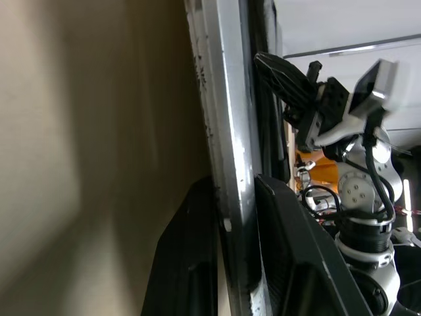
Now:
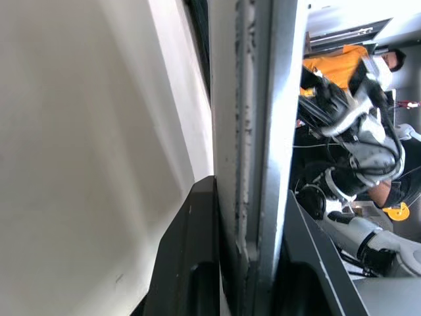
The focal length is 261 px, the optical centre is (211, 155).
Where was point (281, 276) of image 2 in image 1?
on the gripper
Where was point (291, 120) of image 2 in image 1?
moved
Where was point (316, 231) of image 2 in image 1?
on the gripper
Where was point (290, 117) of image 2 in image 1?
moved
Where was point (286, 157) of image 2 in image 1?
moved
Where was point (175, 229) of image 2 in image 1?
on the gripper
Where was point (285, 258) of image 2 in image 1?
on the gripper
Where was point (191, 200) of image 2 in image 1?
on the gripper
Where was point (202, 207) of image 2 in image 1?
on the gripper
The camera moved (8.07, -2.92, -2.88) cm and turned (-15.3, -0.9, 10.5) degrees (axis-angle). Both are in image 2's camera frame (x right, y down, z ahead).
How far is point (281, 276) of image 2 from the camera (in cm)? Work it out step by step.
Same point in image 1: it moves with the camera, so can't triangulate
Depth by eye ≈ 6.2 cm
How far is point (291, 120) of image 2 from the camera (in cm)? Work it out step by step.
Same point in image 1: it moved, so can't triangulate
Depth by eye ≈ 5.7 cm
